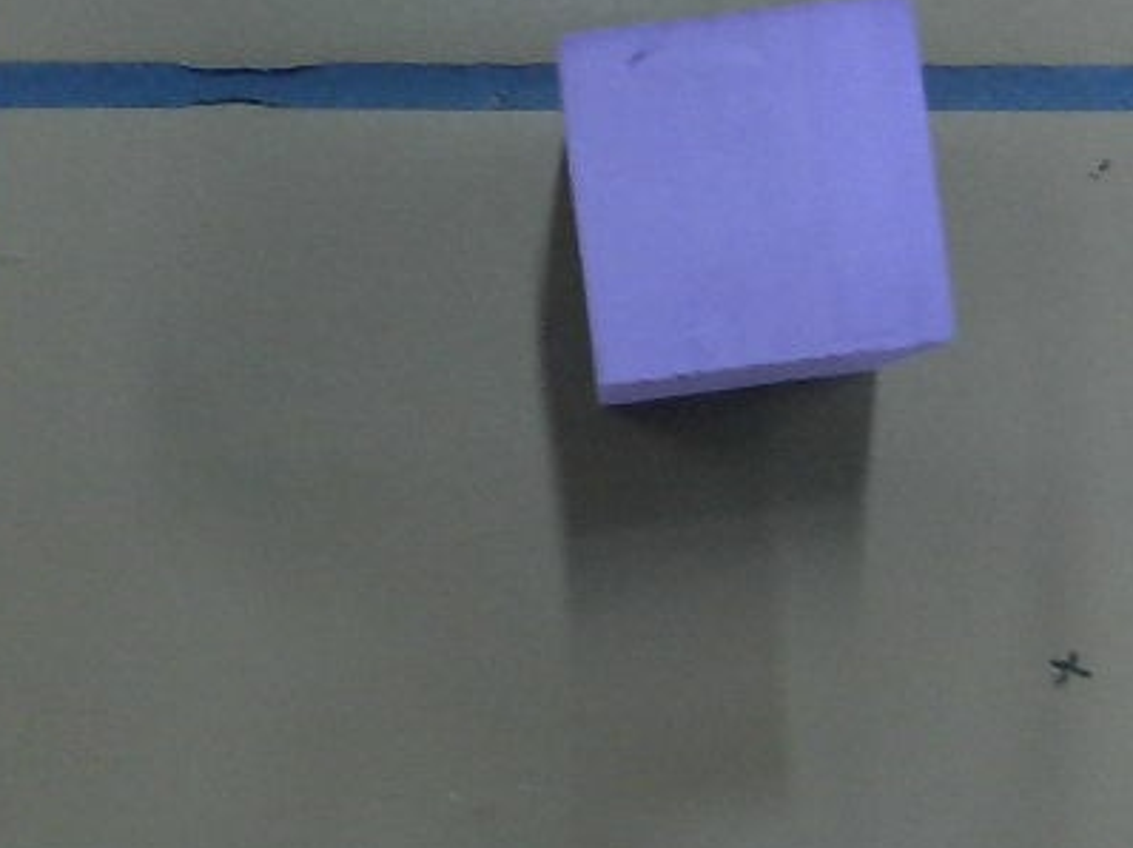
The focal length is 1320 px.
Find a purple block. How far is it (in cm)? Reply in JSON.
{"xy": [752, 149], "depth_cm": 21.9}
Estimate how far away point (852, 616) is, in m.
0.276
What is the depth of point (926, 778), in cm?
27.5
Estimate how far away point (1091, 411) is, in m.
0.279
